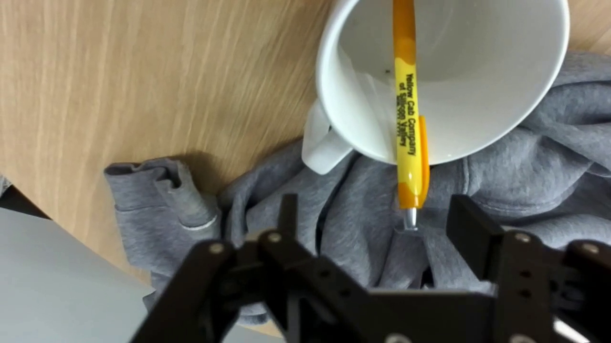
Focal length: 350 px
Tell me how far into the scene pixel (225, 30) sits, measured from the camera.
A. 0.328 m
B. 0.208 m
B. 0.208 m

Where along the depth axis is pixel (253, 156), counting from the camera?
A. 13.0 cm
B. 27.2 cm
B. 27.2 cm

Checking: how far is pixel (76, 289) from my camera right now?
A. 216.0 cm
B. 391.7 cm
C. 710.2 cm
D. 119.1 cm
D. 119.1 cm

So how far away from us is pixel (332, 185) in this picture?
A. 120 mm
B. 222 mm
B. 222 mm

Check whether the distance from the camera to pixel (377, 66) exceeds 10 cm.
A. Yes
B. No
A. Yes

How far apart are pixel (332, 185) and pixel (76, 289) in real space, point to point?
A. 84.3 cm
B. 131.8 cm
B. 131.8 cm

